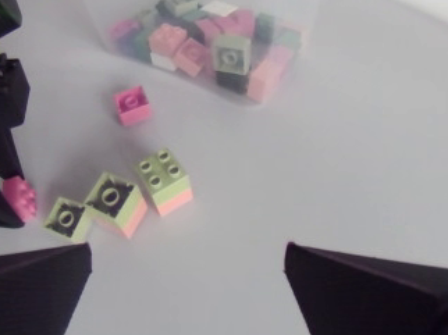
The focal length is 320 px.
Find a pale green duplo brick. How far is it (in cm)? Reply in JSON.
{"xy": [159, 170], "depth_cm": 23.9}
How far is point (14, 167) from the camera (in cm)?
26.1
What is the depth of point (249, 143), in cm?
29.1
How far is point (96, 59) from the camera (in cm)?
39.4
